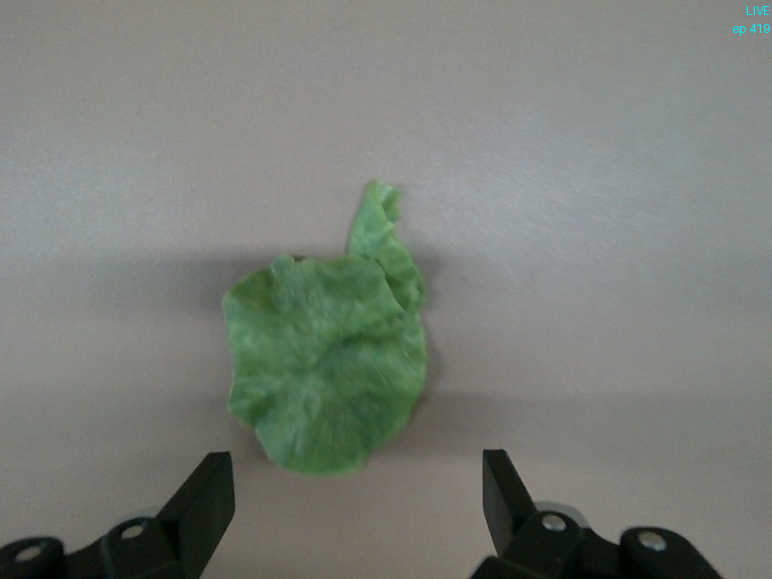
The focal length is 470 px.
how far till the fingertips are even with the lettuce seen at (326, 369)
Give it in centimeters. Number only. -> 8
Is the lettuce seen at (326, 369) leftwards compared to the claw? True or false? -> True
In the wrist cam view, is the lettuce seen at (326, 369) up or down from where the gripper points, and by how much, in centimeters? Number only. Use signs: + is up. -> 1
